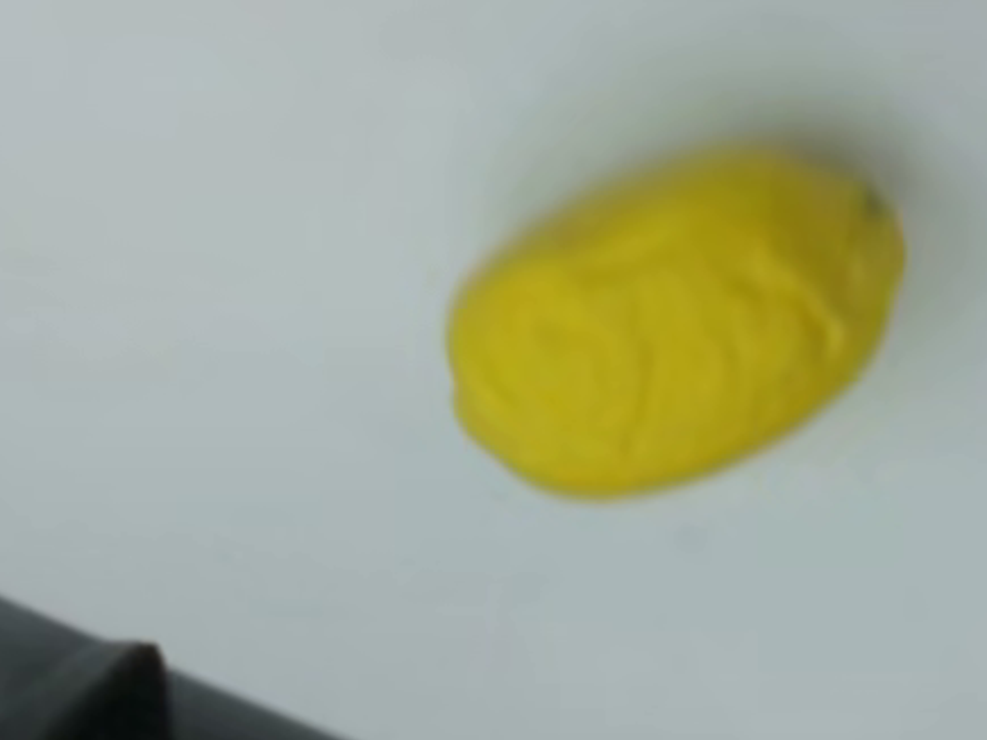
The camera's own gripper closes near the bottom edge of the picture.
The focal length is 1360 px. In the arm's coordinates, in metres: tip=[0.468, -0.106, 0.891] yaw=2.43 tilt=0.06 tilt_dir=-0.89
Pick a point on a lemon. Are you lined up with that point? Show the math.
Lemon: pixel (675, 323)
Going straight down, the gripper lands at: (675, 309)
Error right in the image ≈ -0.001 m
Error up in the image ≈ -0.002 m
Image right, in the arm's axes = (cos(yaw), sin(yaw)) = (cos(2.43), sin(2.43)) = (-0.757, 0.653)
Image up, in the arm's axes = (-sin(yaw), cos(yaw)) = (-0.653, -0.757)
Move = error right × image right + error up × image up = -0.001 × (-0.757, 0.653) + (-0.002) × (-0.653, -0.757) = (0.002, 0.001) m
New position = tip + move = (0.468, -0.106) + (0.002, 0.001) = (0.470, -0.105) m
Distance to move = √(0.002² + 0.001²) = 0.002 m
Lined up (within 0.02 m)? 0.002 < 0.02, so yes
